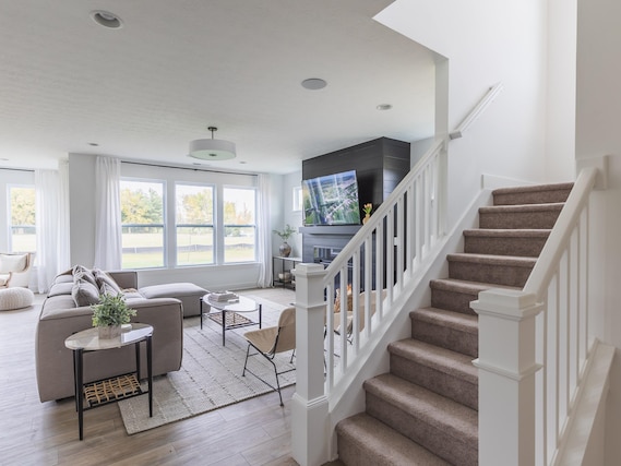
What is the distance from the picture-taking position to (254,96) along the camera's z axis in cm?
332

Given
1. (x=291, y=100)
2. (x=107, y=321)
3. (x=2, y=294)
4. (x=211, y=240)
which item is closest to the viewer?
(x=107, y=321)

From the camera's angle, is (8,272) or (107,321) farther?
(8,272)

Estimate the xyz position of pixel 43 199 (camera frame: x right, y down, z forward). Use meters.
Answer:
(-5.62, -0.71, 6.94)

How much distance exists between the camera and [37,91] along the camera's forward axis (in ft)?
10.1

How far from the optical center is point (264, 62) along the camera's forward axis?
8.61ft

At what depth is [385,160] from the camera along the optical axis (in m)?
5.04

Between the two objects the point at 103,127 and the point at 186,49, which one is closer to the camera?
the point at 186,49

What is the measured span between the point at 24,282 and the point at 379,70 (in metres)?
7.59

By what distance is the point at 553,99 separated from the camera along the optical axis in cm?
371

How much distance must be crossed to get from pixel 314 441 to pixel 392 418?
0.46 m

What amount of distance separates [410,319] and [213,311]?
387cm

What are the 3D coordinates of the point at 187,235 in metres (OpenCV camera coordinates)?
(-2.62, 0.05, 7.07)

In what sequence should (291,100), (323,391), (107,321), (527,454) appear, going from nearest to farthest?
(527,454) < (323,391) < (107,321) < (291,100)

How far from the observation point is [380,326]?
223 cm

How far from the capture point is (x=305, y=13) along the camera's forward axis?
203 cm

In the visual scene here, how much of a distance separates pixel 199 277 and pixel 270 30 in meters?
5.81

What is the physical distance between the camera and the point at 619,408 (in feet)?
5.21

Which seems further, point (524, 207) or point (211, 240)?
point (211, 240)

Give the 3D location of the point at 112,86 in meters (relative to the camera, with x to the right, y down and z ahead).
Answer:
(-1.80, -1.33, 3.02)

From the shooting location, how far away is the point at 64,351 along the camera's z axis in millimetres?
2633

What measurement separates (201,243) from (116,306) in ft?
16.2

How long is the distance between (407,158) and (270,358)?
12.5 ft
